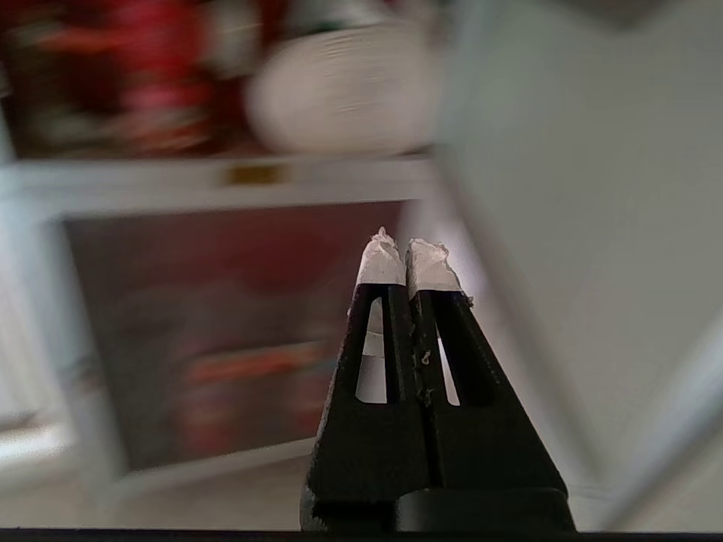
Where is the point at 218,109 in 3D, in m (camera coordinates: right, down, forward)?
(-0.199, -0.226, 0.677)

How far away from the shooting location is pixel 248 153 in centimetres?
70.6

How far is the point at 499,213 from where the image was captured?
0.696 m

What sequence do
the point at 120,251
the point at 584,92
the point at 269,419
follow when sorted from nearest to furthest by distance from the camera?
the point at 584,92 → the point at 120,251 → the point at 269,419

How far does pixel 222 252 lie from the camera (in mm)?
774

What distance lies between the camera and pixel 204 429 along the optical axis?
3.428ft

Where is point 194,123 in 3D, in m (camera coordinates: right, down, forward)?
(-0.235, -0.209, 0.683)

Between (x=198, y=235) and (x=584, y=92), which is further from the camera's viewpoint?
(x=198, y=235)

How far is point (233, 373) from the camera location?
96.2 centimetres

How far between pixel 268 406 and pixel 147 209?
21.63 inches

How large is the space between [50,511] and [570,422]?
1256 millimetres

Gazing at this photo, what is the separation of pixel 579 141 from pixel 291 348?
2.114ft

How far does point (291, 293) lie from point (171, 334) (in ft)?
0.724

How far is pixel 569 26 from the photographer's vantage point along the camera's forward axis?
1.744ft

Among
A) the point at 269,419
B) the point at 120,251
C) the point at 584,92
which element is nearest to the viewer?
the point at 584,92

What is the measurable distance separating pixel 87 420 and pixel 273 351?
36.7 centimetres

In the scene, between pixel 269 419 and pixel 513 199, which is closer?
pixel 513 199

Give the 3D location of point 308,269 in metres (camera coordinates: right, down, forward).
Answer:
(-0.092, -0.002, 0.852)

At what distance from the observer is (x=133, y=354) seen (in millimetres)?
846

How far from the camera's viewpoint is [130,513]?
120.0 centimetres

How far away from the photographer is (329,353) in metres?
1.012

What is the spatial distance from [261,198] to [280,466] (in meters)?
0.875

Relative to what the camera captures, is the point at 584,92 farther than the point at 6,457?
No
